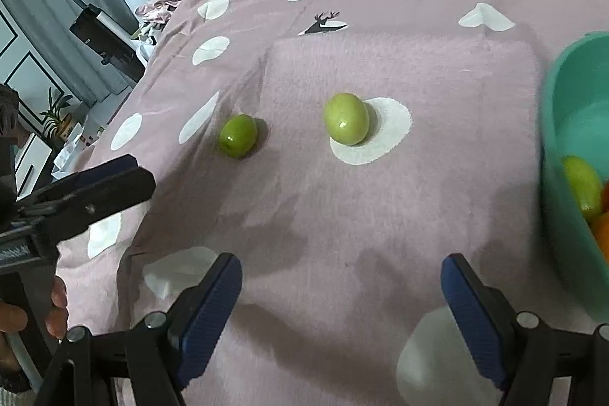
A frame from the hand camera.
> A curtain drawn across the picture starting from the right side would cover which first, the smaller loose fruit located at (239,136) or the larger loose fruit located at (347,118)?
the larger loose fruit
> Which side of the smaller loose fruit located at (239,136) is the inner side, facing the larger loose fruit located at (347,118), in the image, right or left?
right
> Would the centre of the photo get closer to the bowl located at (595,59) if the bowl located at (595,59) were nudged slightly leftward?
yes
